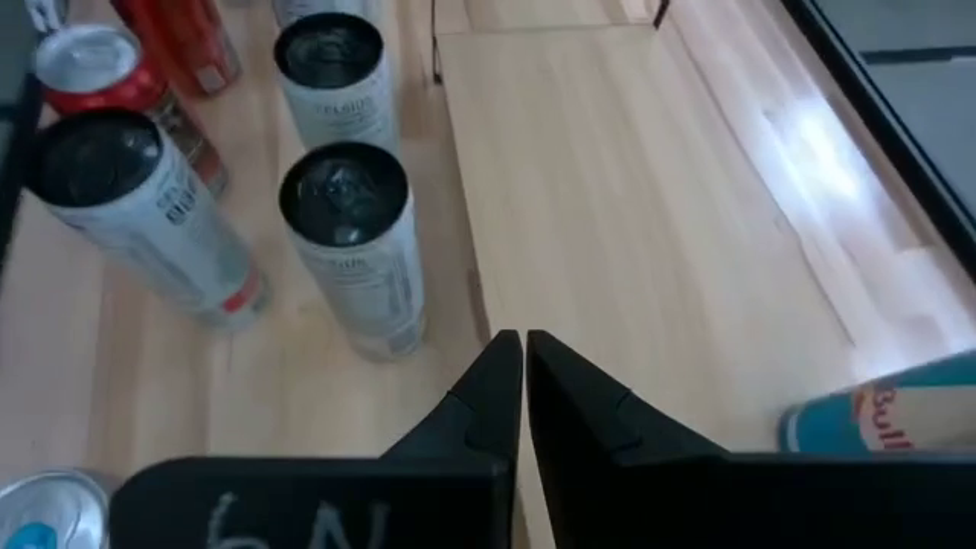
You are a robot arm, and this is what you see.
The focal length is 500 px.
<question>How much is the width of the white can near 116,183? Tell me briefly.</question>
<answer>Just about 54 millimetres.</answer>
<question>how long the white can near 116,183 is? Tell me briefly.</question>
<answer>Probably 147 millimetres.</answer>
<question>Depth of the white can near 116,183 from the viewer? Tell me briefly.</question>
<answer>Maybe 205 millimetres.</answer>
